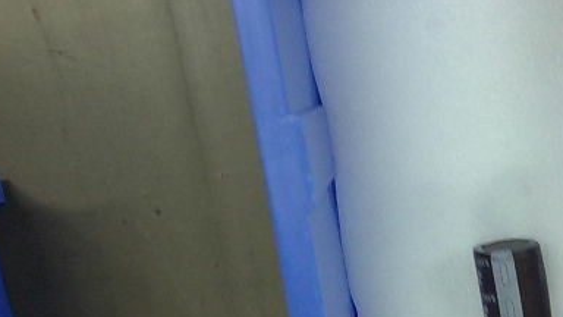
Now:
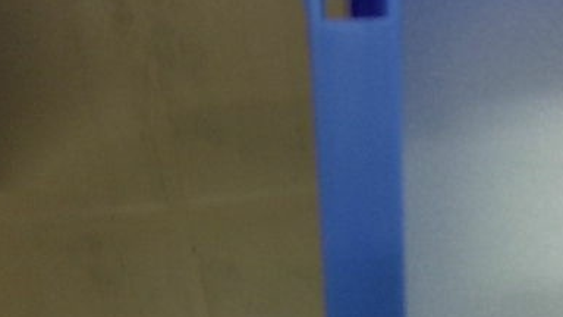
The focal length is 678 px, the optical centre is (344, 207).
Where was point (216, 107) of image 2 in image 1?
out of view
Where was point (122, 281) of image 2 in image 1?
out of view
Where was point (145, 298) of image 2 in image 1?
out of view
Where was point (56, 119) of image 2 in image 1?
out of view
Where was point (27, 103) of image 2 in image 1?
out of view
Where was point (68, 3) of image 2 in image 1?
out of view
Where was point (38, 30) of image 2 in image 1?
out of view
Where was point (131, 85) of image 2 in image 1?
out of view
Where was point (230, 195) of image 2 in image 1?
out of view
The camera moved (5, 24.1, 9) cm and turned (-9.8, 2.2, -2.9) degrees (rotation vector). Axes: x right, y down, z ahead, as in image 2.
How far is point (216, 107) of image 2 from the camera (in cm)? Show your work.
Match in image 1: out of view, so can't triangulate
Depth by eye ≈ 33.6 cm
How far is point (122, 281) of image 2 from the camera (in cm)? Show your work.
Match in image 1: out of view, so can't triangulate
Depth by eye ≈ 36.8 cm
